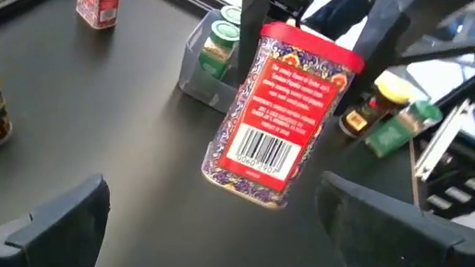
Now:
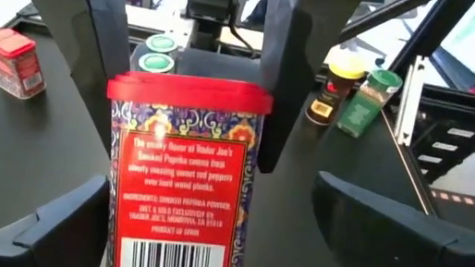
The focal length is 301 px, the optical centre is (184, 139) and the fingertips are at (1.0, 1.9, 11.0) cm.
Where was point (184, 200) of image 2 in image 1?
[288, 110]
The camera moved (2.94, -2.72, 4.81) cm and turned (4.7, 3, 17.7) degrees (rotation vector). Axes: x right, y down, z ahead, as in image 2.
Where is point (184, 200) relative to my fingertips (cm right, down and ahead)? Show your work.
Same point in image 1: (288, 110)
Lens distortion: small
Without the rotation = (288, 110) rotated by (-4.7, -3, -17.7) degrees = (261, 108)
Disparity in y = 108 - 200 = -92 px
Pixels from centre = 108 - 139 = -31 px
Depth = (focal length × move down - pixels from centre × move ahead) / disparity = (301 × (-2.72) - (-31) × 4.81) / (-92) = (-818.72 - (-149.11)) / (-92) = -669.61 / (-92) = 7.3 cm
Right of the camera = (x - centre x) × depth / focal length = (184 - 184) × 7.3 / 301 = 0.0 cm
Down from the camera = (y - centre y) × depth / focal length = (200 - 139) × 7.3 / 301 = 1.5 cm
Offset = (right, down, depth) - fingertips = (0.0, 1.5, 7.3) - (1.0, 1.9, 11.0) = (-1.0, -0.4, -3.7) cm
Between the fingers? maybe
